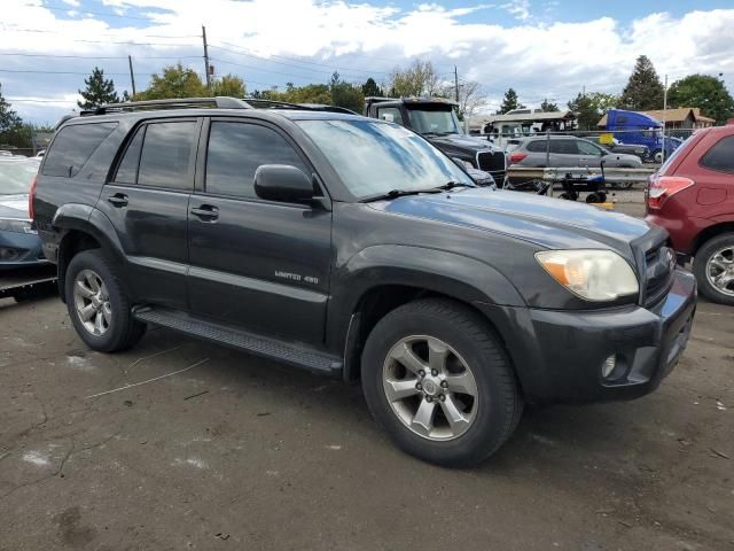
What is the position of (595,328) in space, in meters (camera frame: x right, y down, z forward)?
(0.99, 0.23, 2.60)

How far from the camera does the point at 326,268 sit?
3.26 m

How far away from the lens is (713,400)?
3.82 metres

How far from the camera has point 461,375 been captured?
2.89 meters

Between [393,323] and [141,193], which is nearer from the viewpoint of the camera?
[393,323]

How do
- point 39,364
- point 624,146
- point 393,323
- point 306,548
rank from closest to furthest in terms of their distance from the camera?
point 306,548
point 393,323
point 39,364
point 624,146

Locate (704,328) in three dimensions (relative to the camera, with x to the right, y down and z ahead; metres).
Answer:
(2.92, 0.46, 5.21)

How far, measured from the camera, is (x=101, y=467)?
3080 mm

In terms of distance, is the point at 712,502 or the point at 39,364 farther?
the point at 39,364

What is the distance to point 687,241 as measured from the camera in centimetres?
591

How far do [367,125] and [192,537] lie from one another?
2.74 meters

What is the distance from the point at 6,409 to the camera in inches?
150

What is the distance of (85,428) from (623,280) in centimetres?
304

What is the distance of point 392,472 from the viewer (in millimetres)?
3010

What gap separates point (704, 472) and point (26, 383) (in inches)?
167

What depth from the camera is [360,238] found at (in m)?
3.14

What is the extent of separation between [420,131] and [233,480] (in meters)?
10.3

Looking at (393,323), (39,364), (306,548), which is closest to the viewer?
(306,548)

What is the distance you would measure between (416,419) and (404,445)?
0.18 meters

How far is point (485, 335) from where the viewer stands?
110 inches

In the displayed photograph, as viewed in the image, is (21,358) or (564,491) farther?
(21,358)

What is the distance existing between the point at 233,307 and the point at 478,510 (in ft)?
6.15

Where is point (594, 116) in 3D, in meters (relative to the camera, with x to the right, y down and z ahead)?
(29.18, -20.36, 77.25)
